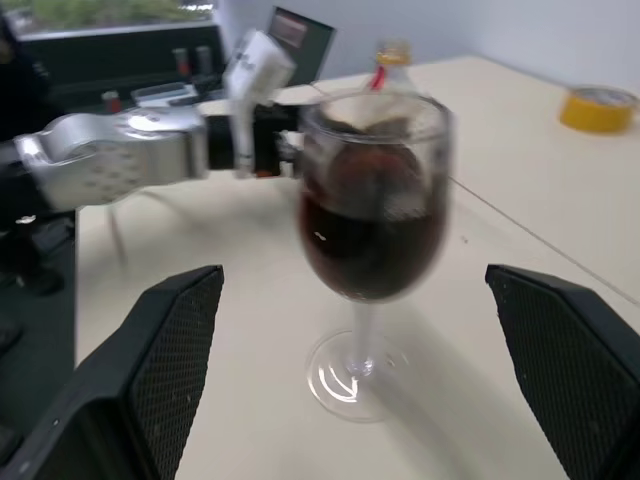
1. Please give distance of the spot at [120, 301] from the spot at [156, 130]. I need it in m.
Around 0.141 metres.
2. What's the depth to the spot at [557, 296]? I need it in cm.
Around 7.4 centimetres.
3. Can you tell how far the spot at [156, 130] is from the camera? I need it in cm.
Around 31.8 centimetres.
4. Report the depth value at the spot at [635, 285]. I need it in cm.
Around 30.4 centimetres.
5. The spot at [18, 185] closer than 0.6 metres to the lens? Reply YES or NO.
YES.
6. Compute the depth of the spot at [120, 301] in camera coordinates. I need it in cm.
Around 31.1 centimetres.
